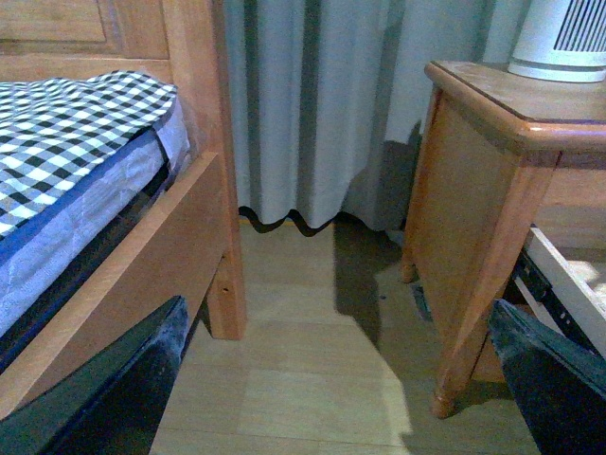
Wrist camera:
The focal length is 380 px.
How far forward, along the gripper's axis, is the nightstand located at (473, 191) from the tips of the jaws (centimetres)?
37.0 cm.
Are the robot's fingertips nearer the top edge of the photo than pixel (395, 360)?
Yes.
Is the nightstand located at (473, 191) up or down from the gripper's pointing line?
Go down.
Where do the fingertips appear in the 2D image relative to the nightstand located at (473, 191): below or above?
In the 2D image, the fingertips are below the nightstand located at (473, 191).
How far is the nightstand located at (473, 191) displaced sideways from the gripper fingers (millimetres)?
213 mm to the right or so.
